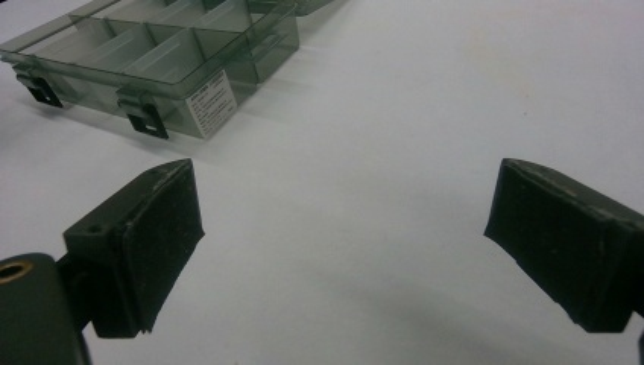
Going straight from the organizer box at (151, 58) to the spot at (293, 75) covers 9.7 centimetres.
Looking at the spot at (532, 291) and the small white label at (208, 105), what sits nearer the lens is the spot at (532, 291).
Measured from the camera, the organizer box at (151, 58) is 20.9 centimetres away.
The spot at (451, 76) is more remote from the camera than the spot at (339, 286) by 8.6 centimetres.
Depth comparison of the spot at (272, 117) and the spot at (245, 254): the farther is the spot at (272, 117).
